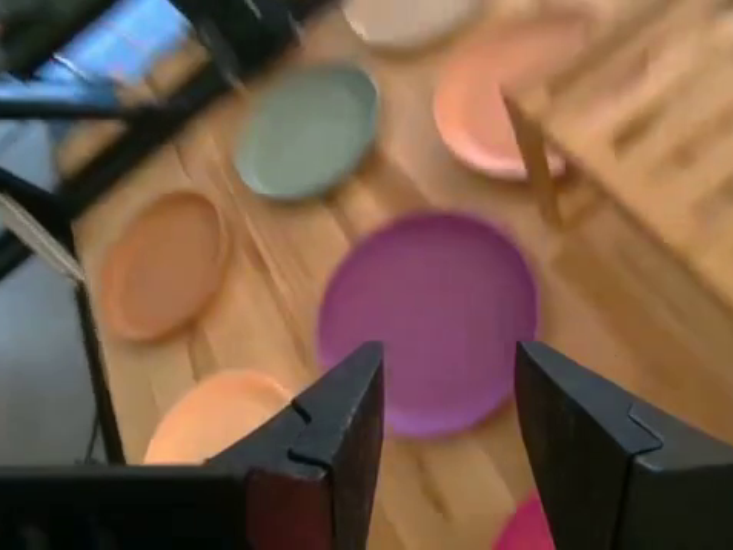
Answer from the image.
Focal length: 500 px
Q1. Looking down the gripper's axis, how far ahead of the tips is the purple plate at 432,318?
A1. ~11.8 inches.

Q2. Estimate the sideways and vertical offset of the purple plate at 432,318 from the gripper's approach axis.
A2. Right by 0.6 inches; down by 5.3 inches.

